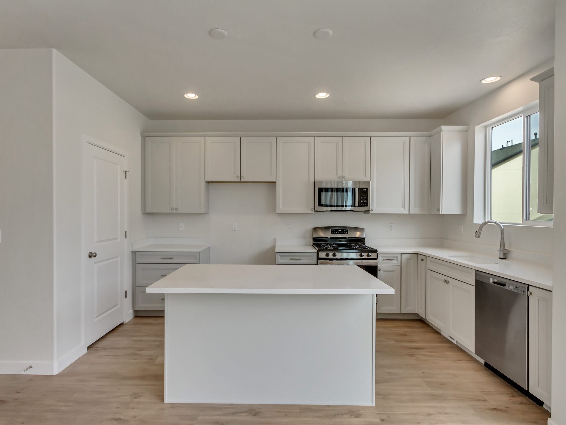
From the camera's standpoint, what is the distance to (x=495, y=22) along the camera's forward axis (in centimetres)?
210

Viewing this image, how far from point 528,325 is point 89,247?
140 inches

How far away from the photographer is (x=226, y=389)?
2072 mm

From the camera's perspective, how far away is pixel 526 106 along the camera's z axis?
290cm

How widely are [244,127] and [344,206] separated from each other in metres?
1.76

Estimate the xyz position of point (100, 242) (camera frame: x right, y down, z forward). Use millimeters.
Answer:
(-1831, 298, 3056)

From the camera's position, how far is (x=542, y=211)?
2.11 metres

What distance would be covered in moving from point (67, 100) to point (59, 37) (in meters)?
0.50

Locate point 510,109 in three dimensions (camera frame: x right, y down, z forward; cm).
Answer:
(220, -100, 308)

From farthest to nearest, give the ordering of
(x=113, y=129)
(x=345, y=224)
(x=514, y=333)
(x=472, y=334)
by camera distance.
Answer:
(x=345, y=224), (x=113, y=129), (x=472, y=334), (x=514, y=333)

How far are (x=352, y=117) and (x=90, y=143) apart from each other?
3150 mm

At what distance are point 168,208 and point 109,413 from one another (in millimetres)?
2551

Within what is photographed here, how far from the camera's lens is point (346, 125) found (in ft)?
14.2

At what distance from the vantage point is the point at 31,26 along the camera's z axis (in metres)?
2.07

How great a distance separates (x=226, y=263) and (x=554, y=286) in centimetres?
349

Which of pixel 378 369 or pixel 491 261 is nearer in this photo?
pixel 378 369

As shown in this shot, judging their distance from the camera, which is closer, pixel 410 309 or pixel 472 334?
pixel 472 334

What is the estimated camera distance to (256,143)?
4.08m

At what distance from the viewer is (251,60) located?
8.46ft

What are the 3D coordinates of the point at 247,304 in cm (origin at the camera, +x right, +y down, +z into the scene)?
(-24, 61, 207)

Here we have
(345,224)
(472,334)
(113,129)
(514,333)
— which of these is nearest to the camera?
(514,333)

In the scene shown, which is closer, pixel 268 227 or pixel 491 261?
pixel 491 261

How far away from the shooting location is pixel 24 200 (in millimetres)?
2371
